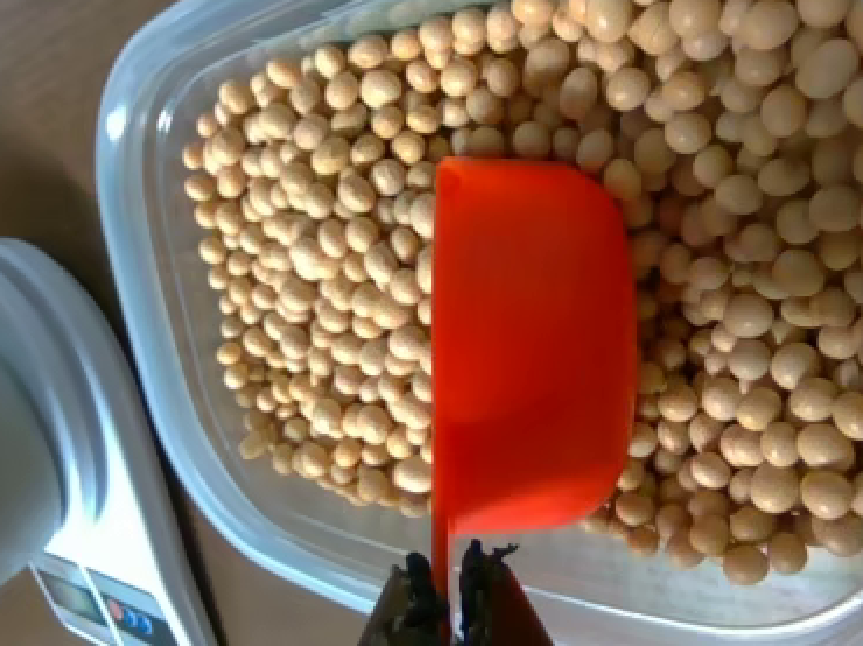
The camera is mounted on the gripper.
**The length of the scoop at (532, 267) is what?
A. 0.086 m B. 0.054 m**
B

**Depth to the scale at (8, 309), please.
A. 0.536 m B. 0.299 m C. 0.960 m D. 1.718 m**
B

